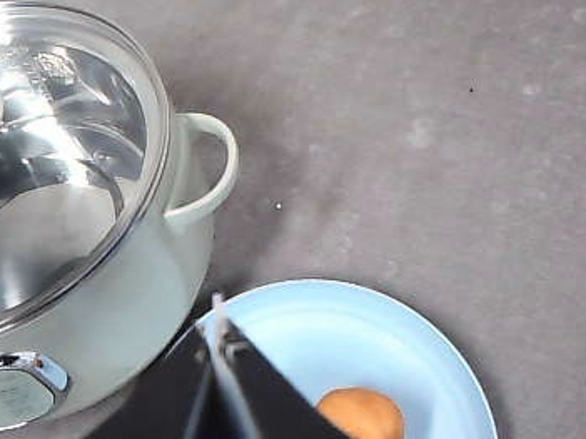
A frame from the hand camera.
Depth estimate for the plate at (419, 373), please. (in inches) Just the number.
18.0
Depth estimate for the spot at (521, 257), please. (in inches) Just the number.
19.5
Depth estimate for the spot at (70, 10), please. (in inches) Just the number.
18.1
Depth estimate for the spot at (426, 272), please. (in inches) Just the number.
19.6
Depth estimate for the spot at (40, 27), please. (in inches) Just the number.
18.2
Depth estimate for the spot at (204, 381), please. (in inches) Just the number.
4.3
